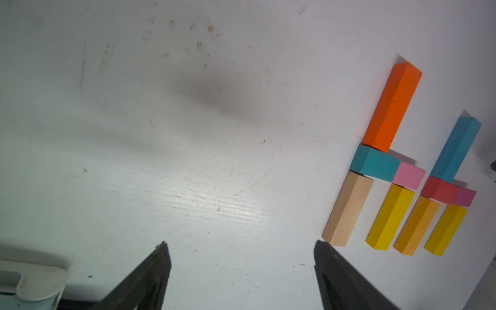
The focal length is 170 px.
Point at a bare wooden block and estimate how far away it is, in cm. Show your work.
Pixel: (357, 185)
Opposite edges: (334, 204), (358, 215)
Apparent size = sqrt((358 - 334)**2 + (215 - 204)**2) = 26 px
Real size ~ 3.3 cm
Distance from the camera = focal length * real size / apparent size = 170 * 3.3 / 26 = 21.6 cm
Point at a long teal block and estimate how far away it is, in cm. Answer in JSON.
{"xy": [372, 163], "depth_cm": 19.7}
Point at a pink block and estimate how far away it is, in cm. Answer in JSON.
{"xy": [409, 177], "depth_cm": 22.4}
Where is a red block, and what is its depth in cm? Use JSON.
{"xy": [438, 190], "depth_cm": 25.4}
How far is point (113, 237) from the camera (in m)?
0.149
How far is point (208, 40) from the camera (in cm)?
13.4
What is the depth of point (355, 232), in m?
0.242
